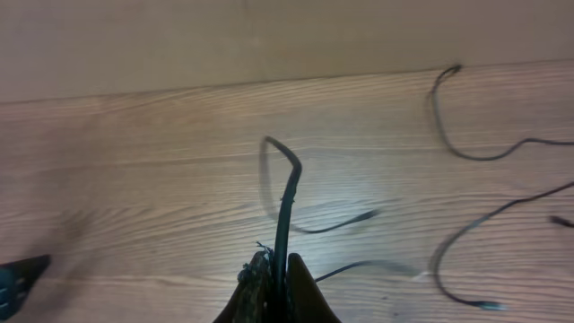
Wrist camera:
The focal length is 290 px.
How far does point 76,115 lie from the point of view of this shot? Close to 25.1 inches.
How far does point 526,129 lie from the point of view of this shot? Close to 20.3 inches.
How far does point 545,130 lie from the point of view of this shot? Close to 20.1 inches.
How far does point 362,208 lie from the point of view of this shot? Close to 19.7 inches.
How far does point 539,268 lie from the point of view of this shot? Close to 17.3 inches.
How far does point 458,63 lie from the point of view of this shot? Close to 22.1 inches.
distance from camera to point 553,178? Roughly 18.9 inches.
